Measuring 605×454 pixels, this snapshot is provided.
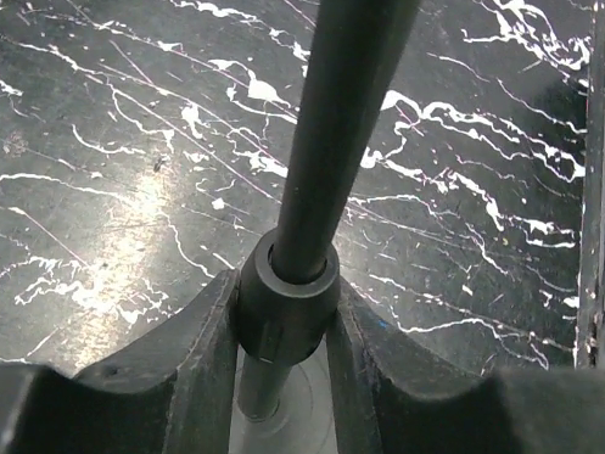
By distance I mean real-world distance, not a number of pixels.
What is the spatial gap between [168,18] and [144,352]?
261mm

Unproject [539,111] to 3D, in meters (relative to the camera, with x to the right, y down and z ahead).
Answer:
(0.185, -0.090, 0.373)

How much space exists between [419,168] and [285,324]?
23.2 cm

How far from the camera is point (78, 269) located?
9.27 inches

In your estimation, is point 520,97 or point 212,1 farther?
point 520,97

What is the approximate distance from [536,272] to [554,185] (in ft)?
0.24

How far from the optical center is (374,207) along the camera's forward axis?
0.987 ft

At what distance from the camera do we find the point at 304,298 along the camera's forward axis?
0.345 feet

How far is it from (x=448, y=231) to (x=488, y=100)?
0.380ft

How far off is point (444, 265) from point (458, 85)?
0.454ft

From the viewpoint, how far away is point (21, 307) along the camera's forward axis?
8.76 inches

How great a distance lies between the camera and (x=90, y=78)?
263mm

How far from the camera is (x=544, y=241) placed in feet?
1.11

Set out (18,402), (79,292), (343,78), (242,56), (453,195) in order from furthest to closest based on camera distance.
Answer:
(453,195), (242,56), (79,292), (343,78), (18,402)

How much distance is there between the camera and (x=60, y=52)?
261 millimetres

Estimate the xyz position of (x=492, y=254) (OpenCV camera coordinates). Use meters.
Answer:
(0.127, 0.019, 0.321)

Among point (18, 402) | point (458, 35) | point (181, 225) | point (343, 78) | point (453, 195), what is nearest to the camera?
point (18, 402)

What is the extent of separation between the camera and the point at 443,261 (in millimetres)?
308

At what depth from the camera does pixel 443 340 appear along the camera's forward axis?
292 millimetres

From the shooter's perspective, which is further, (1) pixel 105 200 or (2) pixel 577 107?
(2) pixel 577 107

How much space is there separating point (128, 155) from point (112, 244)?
0.05 meters

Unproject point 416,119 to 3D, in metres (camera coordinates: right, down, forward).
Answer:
(0.079, -0.074, 0.331)

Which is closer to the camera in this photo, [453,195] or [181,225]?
[181,225]
